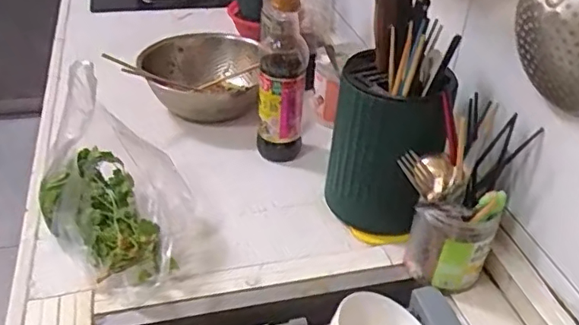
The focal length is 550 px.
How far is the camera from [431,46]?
0.659 metres

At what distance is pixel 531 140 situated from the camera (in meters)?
0.631

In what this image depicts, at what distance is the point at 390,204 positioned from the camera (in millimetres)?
745

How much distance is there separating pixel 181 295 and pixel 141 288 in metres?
0.048

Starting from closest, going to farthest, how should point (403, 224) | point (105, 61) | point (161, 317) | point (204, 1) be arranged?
1. point (161, 317)
2. point (403, 224)
3. point (105, 61)
4. point (204, 1)

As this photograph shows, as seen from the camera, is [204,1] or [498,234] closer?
[498,234]

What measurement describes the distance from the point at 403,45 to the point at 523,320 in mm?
354

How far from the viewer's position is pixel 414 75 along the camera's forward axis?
2.152 feet

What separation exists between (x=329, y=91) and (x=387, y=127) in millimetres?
297

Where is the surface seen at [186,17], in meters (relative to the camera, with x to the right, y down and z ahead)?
(-0.252, -0.357, 1.359)

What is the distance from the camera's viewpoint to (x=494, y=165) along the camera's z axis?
656 mm

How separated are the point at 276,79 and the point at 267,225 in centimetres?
21.2

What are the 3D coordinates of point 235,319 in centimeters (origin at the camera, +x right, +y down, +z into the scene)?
(-6.3, 18.5, 65.4)

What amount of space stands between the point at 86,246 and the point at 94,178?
0.422 feet

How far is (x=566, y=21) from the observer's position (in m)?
0.493

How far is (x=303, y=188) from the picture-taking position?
81.7 cm

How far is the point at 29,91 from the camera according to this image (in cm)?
222.6

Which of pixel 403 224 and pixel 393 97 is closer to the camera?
pixel 393 97

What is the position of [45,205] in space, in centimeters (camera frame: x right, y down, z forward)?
(-30.1, 5.3, 68.3)

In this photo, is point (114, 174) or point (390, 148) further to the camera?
point (114, 174)

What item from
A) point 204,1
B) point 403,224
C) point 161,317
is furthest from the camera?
point 204,1

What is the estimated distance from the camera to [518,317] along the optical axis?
25.82 inches

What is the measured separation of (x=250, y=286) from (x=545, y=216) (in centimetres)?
36.0
